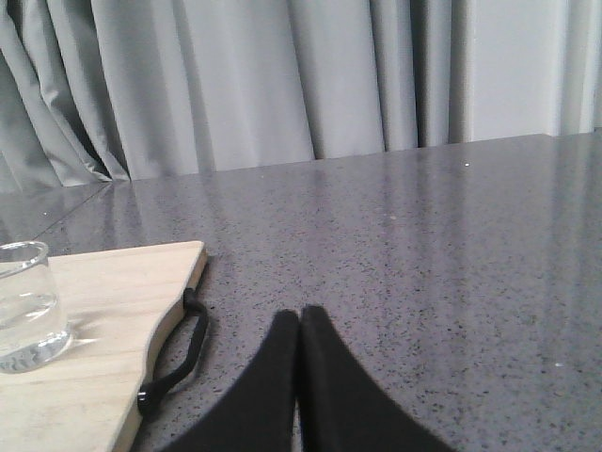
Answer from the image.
To nudge the black handle @ (151, 393) with the gripper, which way should the gripper head, right or left, from the camera's view? -> left
Does the black handle @ (151, 393) fall inside the right half of the frame? -> no
Which side, left or right, should the arm veer to deliberately nudge the wooden board @ (73, 404)? -> left
